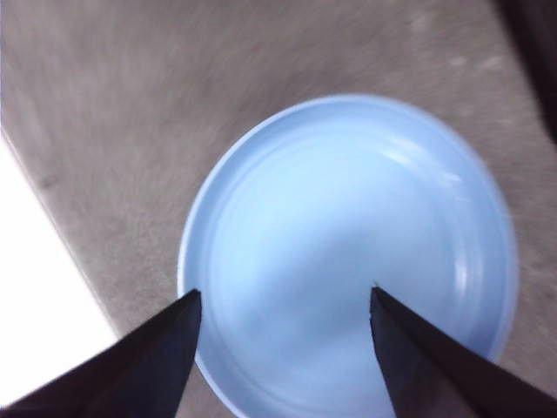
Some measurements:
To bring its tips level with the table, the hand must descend 11 cm.
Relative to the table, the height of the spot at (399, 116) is 2 cm.
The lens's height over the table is 23 cm.
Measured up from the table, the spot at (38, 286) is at 0 cm.
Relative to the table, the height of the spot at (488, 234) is 2 cm.
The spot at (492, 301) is 2 cm above the table.
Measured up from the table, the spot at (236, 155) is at 3 cm.
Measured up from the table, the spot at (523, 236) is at 0 cm.
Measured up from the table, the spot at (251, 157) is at 2 cm.
